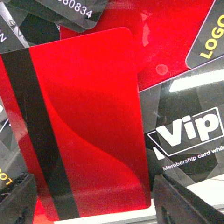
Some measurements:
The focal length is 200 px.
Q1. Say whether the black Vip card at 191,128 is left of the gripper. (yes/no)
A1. no

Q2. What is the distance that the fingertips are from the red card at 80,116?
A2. 3.5 centimeters

